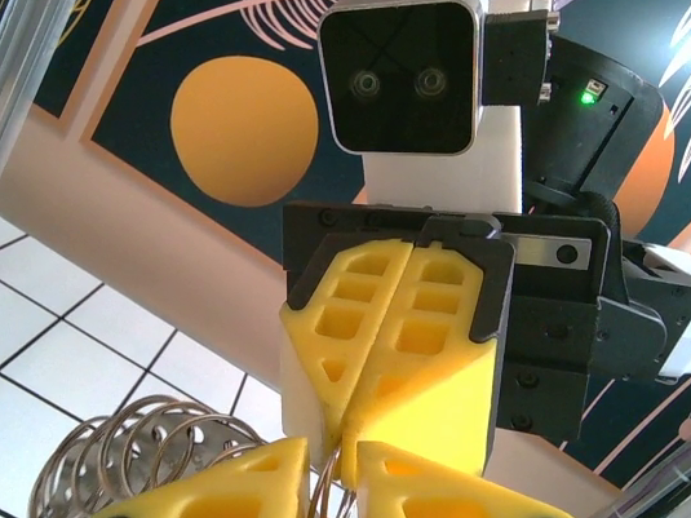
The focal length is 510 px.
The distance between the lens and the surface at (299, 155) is 0.622 m.
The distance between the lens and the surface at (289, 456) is 0.080 m.
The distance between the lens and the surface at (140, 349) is 0.536 m.
